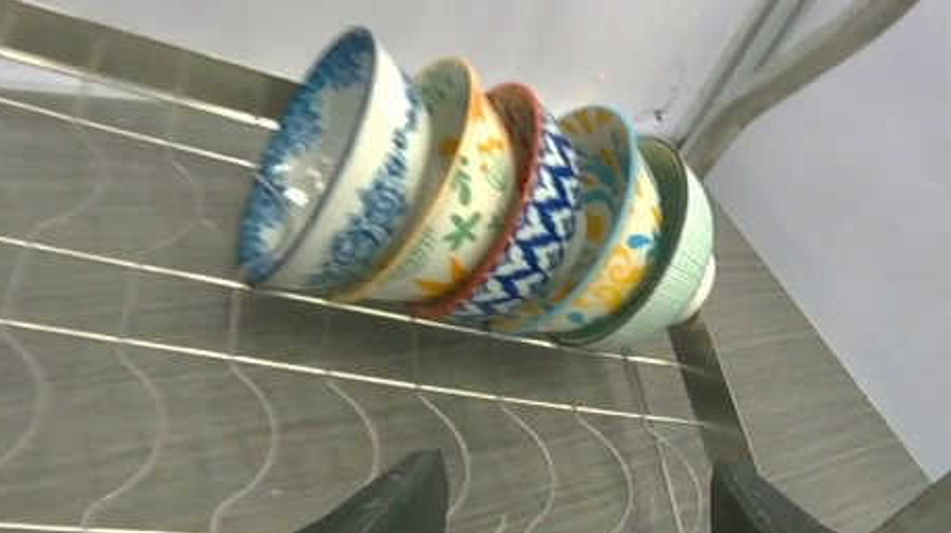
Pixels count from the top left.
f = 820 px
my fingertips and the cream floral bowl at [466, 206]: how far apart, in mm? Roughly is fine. It measures 199 mm.
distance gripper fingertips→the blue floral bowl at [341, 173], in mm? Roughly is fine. roughly 196 mm
